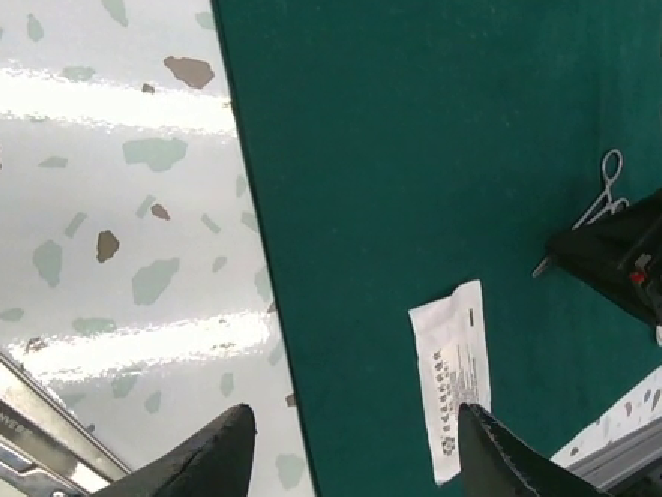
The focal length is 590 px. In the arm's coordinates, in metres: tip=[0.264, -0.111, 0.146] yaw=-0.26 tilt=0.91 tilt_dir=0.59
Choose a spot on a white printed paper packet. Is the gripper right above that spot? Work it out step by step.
White printed paper packet: at (448, 326)
Going straight down, the gripper lands at: (158, 319)
Offset right in the image ~ 0.178 m
Offset up in the image ~ -0.029 m
Image right, in the arm's axes = (cos(yaw), sin(yaw)) = (cos(-0.26), sin(-0.26)) = (0.966, -0.257)
Image up, in the arm's axes = (-sin(yaw), cos(yaw)) = (0.257, 0.966)
Move = offset right * image right + offset up * image up = 0.178 * (0.966, -0.257) + (-0.029) * (0.257, 0.966) = (0.164, -0.074) m
Target = tip + move = (0.264, -0.111) + (0.164, -0.074) = (0.428, -0.185) m
Length of the move = sqrt(0.164**2 + (-0.074)**2) = 0.180 m
Lined up (within 0.02 m)? 0.180 >= 0.02, so no
